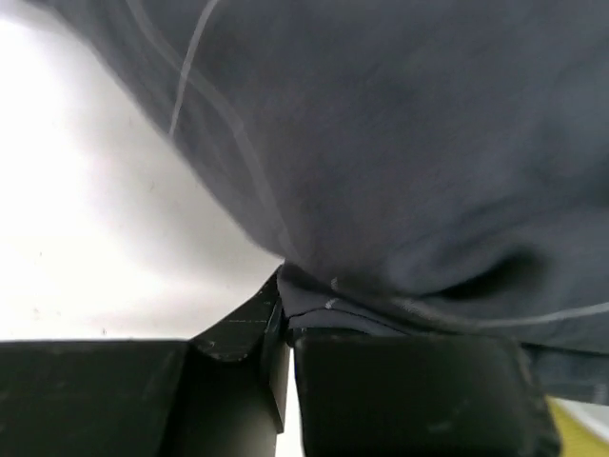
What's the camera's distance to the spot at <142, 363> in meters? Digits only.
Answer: 0.032
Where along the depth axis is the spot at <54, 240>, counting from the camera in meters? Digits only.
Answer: 0.233
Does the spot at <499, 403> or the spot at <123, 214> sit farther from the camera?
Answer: spot at <123, 214>
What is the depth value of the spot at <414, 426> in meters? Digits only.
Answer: 0.028
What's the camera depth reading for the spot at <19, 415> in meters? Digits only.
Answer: 0.029
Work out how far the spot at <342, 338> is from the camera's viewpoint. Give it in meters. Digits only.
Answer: 0.033
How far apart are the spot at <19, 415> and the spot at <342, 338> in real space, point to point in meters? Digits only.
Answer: 0.027
